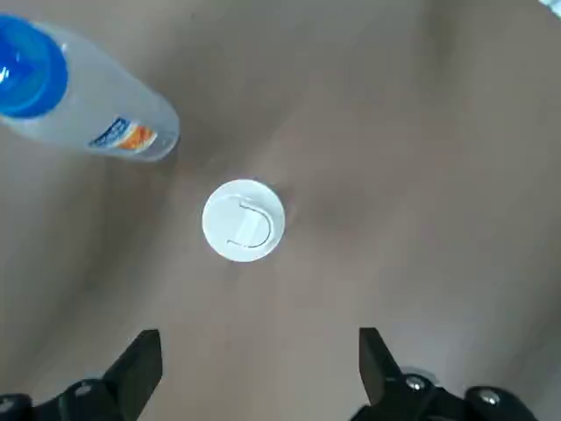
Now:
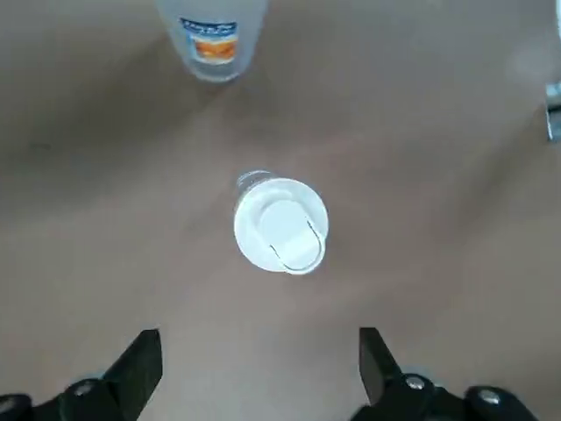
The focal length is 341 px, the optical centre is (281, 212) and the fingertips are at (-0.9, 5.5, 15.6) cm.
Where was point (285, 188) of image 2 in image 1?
[223, 193]
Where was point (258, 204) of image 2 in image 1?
[206, 216]
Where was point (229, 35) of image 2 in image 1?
[127, 127]
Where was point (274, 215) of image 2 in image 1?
[215, 216]
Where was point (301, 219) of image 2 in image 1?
[237, 207]
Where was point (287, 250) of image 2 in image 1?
[241, 236]
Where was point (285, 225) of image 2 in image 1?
[228, 218]
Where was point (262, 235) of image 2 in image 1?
[216, 237]
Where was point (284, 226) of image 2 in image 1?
[228, 220]
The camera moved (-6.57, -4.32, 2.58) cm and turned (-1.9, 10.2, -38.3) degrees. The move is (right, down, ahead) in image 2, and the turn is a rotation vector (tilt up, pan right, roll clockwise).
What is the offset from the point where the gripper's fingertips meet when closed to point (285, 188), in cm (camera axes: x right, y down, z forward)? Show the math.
Match in image 1: (223, 193)
Lens distortion: small
Corrected for the turn = (223, 193) rotated by (1.9, -10.2, 38.3) degrees = (192, 128)
Parallax in x = 192 - 285 = -93 px
Pixels from centre = 192 - 281 = -89 px
Depth = (focal length · move right - pixels from centre · move ahead) / parallax = (341 · (-6.57) - (-89) · 2.58) / (-93) = (-2240.37 - (-229.62)) / (-93) = -2010.75 / (-93) = 21.6 cm
Right of the camera = (x - centre x) · depth / focal length = (285 - 281) · 21.6 / 341 = 0.3 cm
Down from the camera = (y - centre y) · depth / focal length = (188 - 212) · 21.6 / 341 = -1.5 cm
From the fingertips = (right, down, depth) - fingertips = (0.3, -1.5, 21.6) - (-0.9, 5.5, 15.6) = (1.2, -7.0, 6.0) cm
Is that point where the fingertips would close? no
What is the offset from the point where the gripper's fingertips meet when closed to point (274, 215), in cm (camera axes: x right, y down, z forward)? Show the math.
Match in image 1: (215, 216)
Lens distortion: small
Corrected for the turn = (215, 216) rotated by (1.9, -10.2, 38.3) degrees = (170, 141)
Parallax in x = 170 - 274 = -104 px
Pixels from centre = 170 - 281 = -111 px
Depth = (focal length · move right - pixels from centre · move ahead) / parallax = (341 · (-6.57) - (-111) · 2.58) / (-104) = (-2240.37 - (-286.38)) / (-104) = -1953.99 / (-104) = 18.8 cm
Right of the camera = (x - centre x) · depth / focal length = (274 - 281) · 18.8 / 341 = -0.4 cm
Down from the camera = (y - centre y) · depth / focal length = (215 - 212) · 18.8 / 341 = 0.2 cm
From the fingertips = (right, down, depth) - fingertips = (-0.4, 0.2, 18.8) - (-0.9, 5.5, 15.6) = (0.5, -5.3, 3.2) cm
Is that point where the fingertips would close? no
